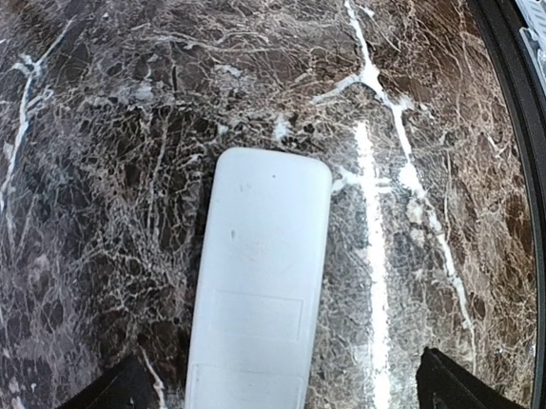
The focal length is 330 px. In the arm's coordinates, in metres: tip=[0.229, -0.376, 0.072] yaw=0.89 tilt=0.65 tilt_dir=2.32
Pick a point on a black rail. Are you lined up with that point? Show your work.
Black rail: at (543, 211)
Going straight down, the gripper lands at: (273, 348)
Error right in the picture: about 0.194 m
Error up in the picture: about 0.062 m
Picture right, in the arm's axes = (cos(yaw), sin(yaw)) = (cos(0.89), sin(0.89)) = (0.629, 0.777)
Picture up, in the arm's axes = (-sin(yaw), cos(yaw)) = (-0.777, 0.629)
Move = error right * picture right + error up * picture up = 0.194 * (0.629, 0.777) + 0.062 * (-0.777, 0.629) = (0.074, 0.190) m
Target = tip + move = (0.229, -0.376) + (0.074, 0.190) = (0.303, -0.186) m
Length of the move = sqrt(0.074^2 + 0.190^2) = 0.204 m
Lined up (within 0.02 m)? 0.204 >= 0.02, so no
